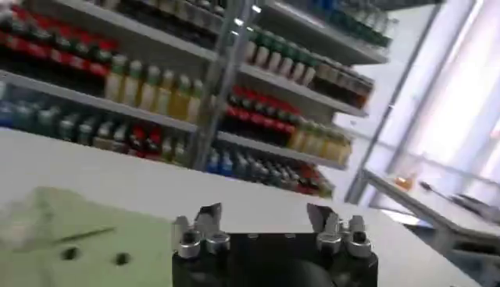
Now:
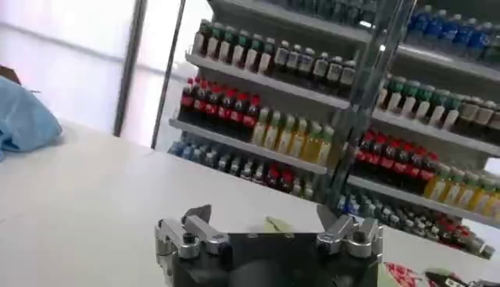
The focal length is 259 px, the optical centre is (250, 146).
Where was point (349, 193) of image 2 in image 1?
[224, 150]
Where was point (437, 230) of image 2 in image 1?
[297, 177]
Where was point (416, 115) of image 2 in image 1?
[281, 70]
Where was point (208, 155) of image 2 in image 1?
[44, 114]
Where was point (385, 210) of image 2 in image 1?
[256, 164]
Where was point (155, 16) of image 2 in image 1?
out of view
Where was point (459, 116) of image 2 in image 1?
[316, 74]
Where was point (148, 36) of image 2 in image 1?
out of view
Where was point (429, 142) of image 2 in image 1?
[291, 97]
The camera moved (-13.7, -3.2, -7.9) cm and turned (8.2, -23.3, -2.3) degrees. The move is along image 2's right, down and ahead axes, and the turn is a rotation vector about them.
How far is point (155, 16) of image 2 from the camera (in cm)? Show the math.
Same point in image 1: out of view, so can't triangulate
Estimated depth ≈ 195.4 cm
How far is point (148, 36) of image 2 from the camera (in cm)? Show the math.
Same point in image 1: out of view, so can't triangulate
Estimated depth ≈ 198.6 cm
